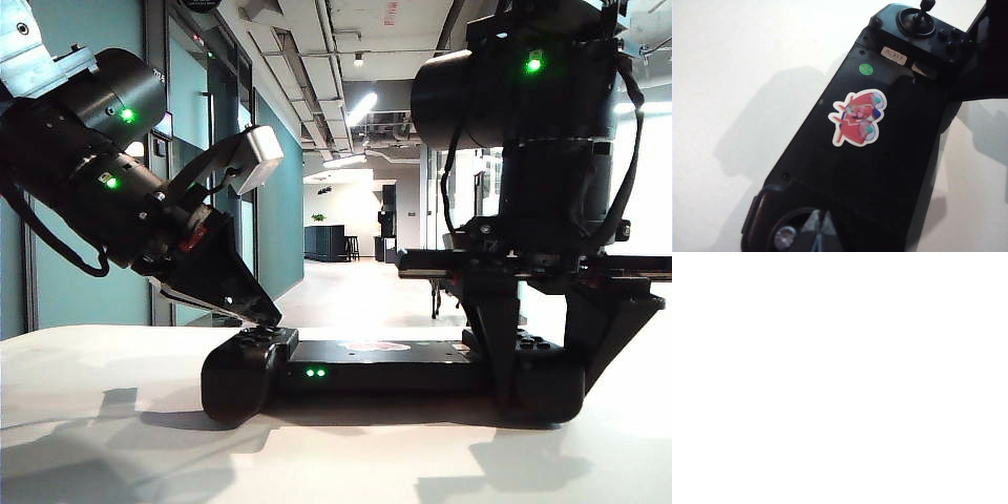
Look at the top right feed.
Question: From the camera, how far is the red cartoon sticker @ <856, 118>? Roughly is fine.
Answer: Around 15 centimeters.

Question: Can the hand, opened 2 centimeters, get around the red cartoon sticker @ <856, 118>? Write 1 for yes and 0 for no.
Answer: 0

